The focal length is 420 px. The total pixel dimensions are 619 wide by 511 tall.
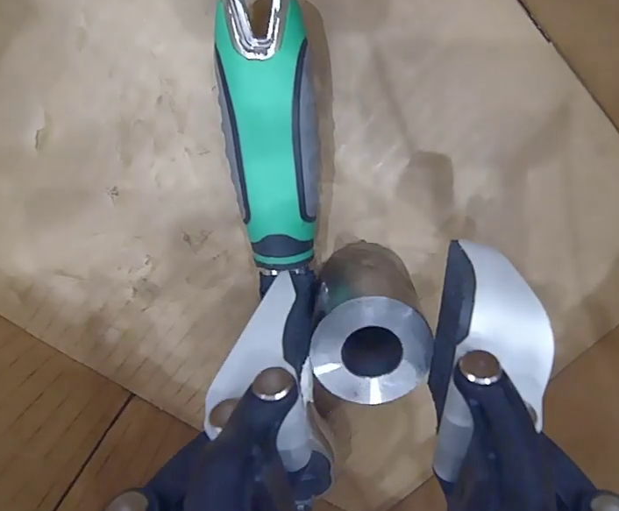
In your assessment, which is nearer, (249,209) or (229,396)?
(229,396)

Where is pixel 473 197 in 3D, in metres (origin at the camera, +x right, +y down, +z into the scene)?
(0.062, -0.021, 0.157)

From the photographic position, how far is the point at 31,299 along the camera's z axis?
0.614 feet

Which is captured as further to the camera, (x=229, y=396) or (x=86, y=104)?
(x=86, y=104)

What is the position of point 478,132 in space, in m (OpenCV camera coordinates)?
(0.060, -0.044, 0.148)

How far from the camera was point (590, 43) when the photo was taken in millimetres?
112

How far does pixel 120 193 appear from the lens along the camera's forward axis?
16.9 cm

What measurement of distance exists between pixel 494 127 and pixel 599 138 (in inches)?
1.65

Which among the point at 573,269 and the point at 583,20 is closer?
the point at 583,20

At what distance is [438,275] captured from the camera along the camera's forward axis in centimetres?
17.0

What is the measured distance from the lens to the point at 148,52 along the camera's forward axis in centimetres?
14.9

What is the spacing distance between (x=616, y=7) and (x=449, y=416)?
10.6 centimetres

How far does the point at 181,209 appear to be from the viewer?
0.559 ft

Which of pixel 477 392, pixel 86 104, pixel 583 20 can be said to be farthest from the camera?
pixel 86 104

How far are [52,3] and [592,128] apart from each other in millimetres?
189

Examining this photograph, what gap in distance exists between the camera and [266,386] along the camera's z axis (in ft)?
0.29

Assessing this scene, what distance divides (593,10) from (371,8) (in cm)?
6.8

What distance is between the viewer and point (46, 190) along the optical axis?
0.556ft

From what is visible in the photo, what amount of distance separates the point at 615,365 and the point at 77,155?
0.23 metres

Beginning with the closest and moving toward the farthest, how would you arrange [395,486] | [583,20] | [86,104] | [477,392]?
[477,392], [583,20], [86,104], [395,486]

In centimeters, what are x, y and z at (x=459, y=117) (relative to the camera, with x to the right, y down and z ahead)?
(5.3, -4.8, 14.6)

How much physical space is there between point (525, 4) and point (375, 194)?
0.08 metres

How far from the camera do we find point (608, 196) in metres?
0.15
